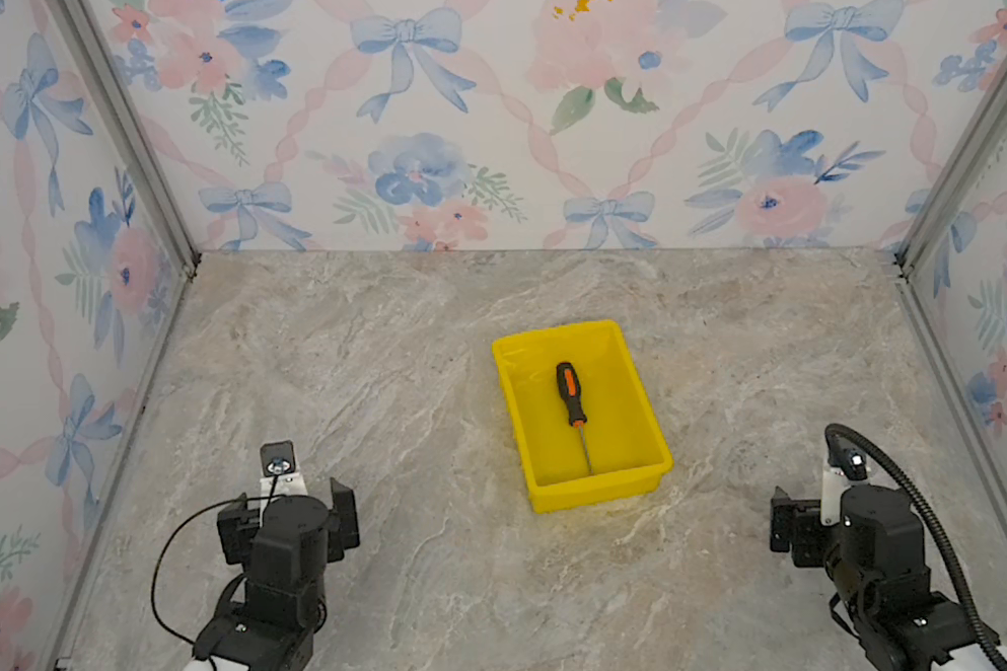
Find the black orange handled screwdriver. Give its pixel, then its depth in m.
(568, 380), 1.038 m
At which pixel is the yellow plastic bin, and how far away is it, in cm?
(629, 452), 99.9 cm
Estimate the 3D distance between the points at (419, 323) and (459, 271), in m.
0.118
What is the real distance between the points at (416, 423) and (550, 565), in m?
0.266
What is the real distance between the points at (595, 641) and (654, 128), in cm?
68.8
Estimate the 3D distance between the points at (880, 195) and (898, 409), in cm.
34.5
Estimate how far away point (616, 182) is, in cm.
116.3
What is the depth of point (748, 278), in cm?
119.7
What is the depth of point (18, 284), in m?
0.851
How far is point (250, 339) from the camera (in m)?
1.127
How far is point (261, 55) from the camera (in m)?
0.997
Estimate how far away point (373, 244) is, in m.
1.247
